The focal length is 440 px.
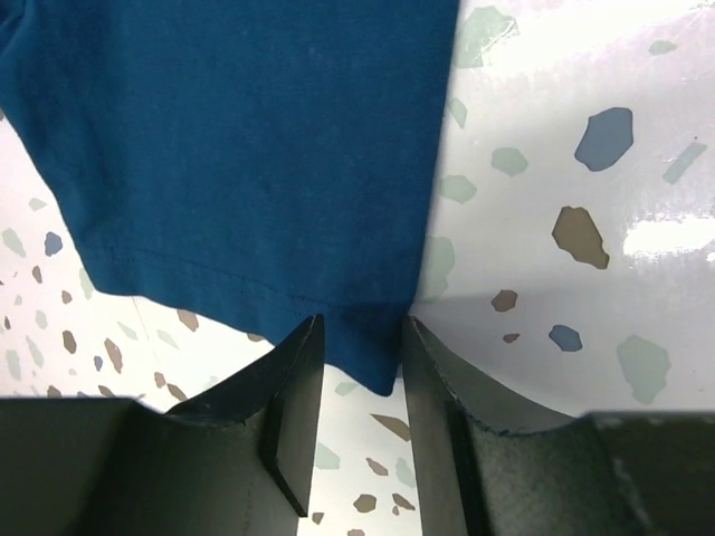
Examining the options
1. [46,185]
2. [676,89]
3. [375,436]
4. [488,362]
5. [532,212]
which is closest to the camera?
[676,89]

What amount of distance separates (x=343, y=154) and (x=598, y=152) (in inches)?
2.88

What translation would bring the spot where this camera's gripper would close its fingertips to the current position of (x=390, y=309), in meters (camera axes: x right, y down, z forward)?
(0.010, -0.006, 0.001)

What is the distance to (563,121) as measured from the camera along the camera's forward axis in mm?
112

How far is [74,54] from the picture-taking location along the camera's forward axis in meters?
0.177

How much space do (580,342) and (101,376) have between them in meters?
0.250

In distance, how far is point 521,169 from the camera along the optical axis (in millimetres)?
120

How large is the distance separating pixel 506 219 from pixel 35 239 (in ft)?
0.802

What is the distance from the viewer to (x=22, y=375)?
0.962ft

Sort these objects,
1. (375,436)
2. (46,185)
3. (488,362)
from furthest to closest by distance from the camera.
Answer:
(46,185) > (375,436) > (488,362)

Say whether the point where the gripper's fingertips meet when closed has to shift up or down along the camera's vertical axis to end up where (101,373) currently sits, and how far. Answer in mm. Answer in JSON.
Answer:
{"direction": "down", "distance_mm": 39}

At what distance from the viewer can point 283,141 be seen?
0.149 meters

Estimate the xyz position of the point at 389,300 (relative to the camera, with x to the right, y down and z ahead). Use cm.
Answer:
(0.8, 0.9, 15.0)

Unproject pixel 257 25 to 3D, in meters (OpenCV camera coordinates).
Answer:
(-0.035, -0.080, 0.140)

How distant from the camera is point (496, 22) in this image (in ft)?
0.365

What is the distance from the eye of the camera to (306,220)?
0.509 ft

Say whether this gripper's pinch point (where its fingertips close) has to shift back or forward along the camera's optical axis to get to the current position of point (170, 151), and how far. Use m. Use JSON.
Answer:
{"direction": "forward", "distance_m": 0.023}

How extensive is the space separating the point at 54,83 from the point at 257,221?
0.113 m

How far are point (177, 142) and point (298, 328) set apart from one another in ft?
0.312

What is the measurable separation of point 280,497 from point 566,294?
9.4cm

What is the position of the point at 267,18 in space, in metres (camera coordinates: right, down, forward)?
(-0.031, -0.081, 0.137)

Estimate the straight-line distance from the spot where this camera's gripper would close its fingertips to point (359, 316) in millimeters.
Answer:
8

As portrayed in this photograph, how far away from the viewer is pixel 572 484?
3.4 centimetres

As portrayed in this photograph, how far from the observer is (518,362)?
0.138m

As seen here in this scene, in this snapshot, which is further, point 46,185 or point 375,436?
point 46,185
